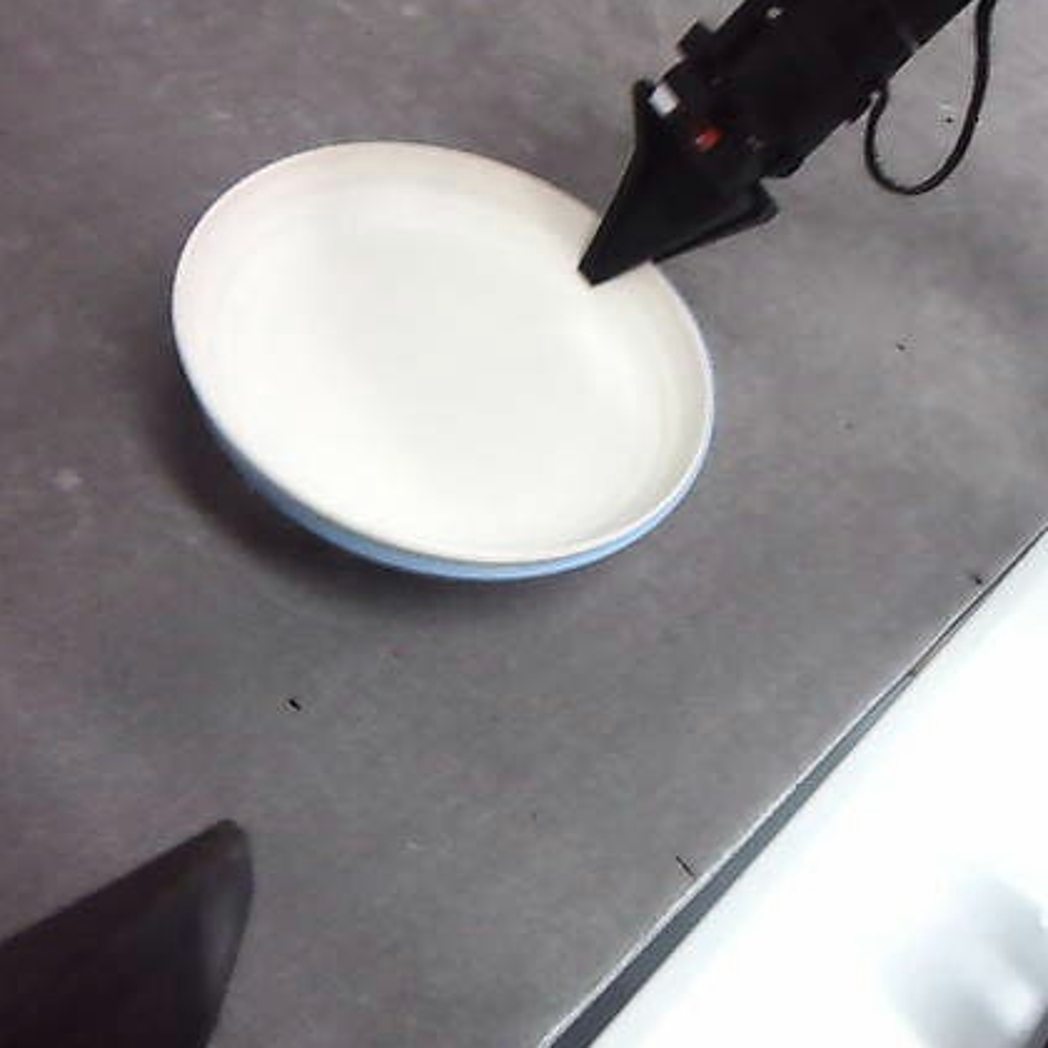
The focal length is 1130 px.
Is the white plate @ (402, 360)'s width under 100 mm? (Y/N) N
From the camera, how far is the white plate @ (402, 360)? 19.4 in
